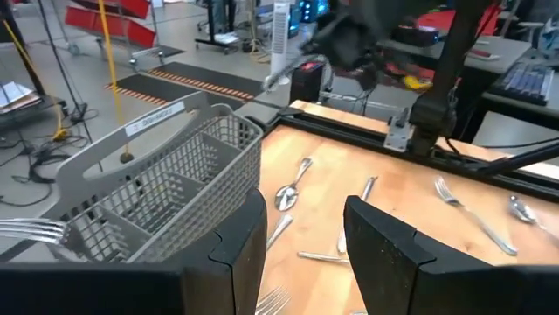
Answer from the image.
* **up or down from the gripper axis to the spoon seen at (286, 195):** down
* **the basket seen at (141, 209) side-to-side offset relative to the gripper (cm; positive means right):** -20.2
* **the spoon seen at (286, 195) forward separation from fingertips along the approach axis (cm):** 39.4
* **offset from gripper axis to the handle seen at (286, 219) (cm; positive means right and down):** (-0.4, 21.4)
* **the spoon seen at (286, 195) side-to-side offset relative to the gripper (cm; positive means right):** -0.4
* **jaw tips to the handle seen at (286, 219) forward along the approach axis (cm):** 34.0
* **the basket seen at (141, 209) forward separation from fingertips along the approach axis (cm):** 23.9
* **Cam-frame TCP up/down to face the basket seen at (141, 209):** down
